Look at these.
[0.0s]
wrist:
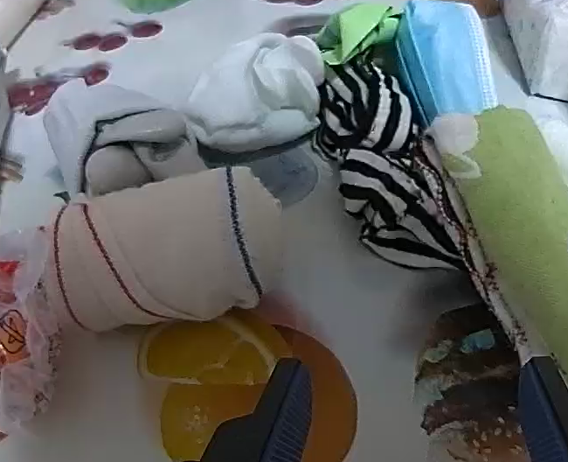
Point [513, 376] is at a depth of 168 mm.
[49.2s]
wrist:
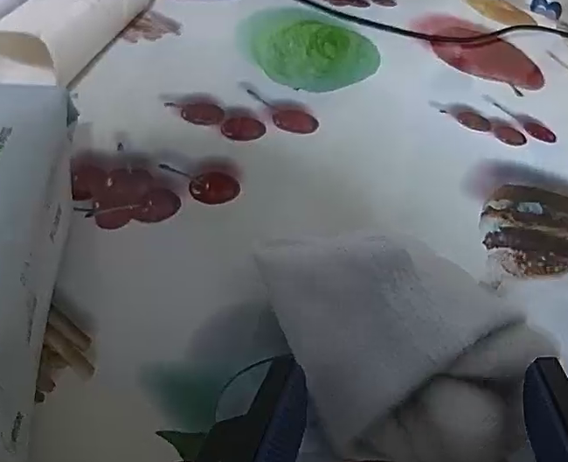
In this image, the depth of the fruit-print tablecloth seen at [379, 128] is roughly 248 mm.
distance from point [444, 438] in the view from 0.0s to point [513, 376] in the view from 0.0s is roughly 35 mm
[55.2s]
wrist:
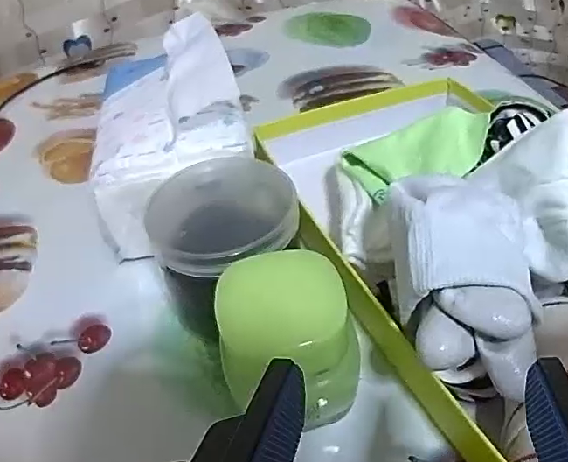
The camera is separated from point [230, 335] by 184 mm.
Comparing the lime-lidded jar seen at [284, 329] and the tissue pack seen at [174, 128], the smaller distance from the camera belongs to the lime-lidded jar.
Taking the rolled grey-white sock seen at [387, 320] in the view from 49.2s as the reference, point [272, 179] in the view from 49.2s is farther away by 97 mm.
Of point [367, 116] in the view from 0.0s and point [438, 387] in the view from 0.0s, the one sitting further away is point [367, 116] in the view from 0.0s.
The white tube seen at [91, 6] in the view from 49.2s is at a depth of 232 mm.
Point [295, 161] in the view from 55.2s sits 350 mm from the camera.
